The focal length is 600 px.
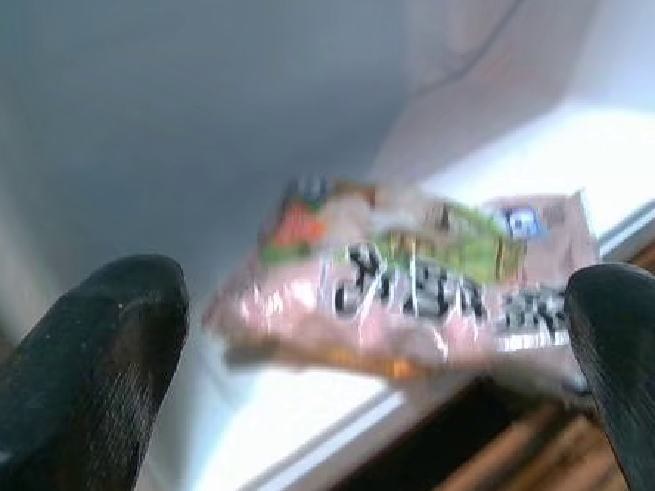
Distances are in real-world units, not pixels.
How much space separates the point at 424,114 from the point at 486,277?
20.6 cm

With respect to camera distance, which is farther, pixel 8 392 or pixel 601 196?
pixel 601 196

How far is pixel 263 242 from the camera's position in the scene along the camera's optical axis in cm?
28.2

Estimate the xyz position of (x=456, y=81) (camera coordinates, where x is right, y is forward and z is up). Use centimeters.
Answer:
(9.7, 44.1, 12.3)

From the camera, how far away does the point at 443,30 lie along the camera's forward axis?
43.2 centimetres

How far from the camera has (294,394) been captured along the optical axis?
24.5cm

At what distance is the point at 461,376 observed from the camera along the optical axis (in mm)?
259

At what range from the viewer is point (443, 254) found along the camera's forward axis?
0.250 metres

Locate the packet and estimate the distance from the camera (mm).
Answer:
[424,280], 237 mm

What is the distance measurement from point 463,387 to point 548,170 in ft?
0.475

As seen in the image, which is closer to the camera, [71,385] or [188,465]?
[71,385]

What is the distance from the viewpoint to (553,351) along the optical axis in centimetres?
20.6

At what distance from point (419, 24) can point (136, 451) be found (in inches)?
15.63

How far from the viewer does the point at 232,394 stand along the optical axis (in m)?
0.249

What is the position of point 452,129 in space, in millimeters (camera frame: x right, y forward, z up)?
(84, 399, 78)

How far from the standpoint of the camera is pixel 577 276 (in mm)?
99

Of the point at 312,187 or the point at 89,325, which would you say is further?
the point at 312,187

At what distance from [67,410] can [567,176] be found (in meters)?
0.331
